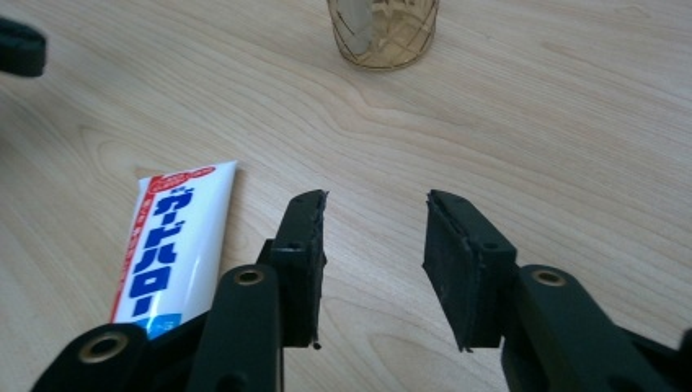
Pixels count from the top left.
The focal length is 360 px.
1. How far away does pixel <359, 44> sit from the point where this was shot?
9 inches
2. Straight-line distance, pixel <222, 183> to pixel <673, 271>?
9 inches
3. Along the viewing direction, how far away is pixel <673, 271>?
6 inches
4. Estimate the true distance between pixel <524, 262> and pixel <359, 44>.
7 inches
5. From where the camera sits, does pixel <524, 262> lie nearer than pixel <222, 183>? Return a boolean.
true
6. Looking at this photo, would you say pixel <354, 25> is nearer to the camera than pixel <505, 265>? Return a boolean.
false
7. Depth of pixel <363, 304> from the viewer?
7 inches
